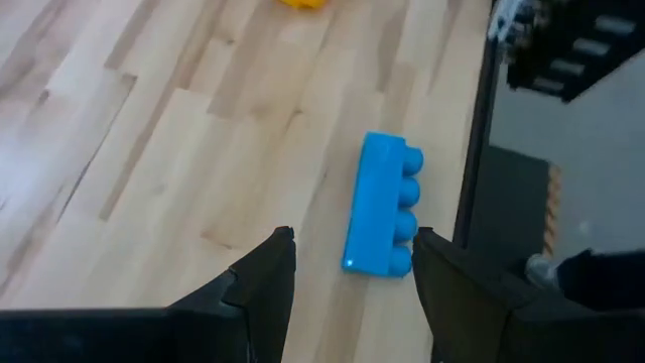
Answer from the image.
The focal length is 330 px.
how much left or right till im lined up with the blue block
Use centimetres. Tell me briefly. Maybe 4.4 cm to the right.
How far does the blue block lie from the point of view of this shot, in centimetres? Tell me briefly. 29.3 cm, roughly.
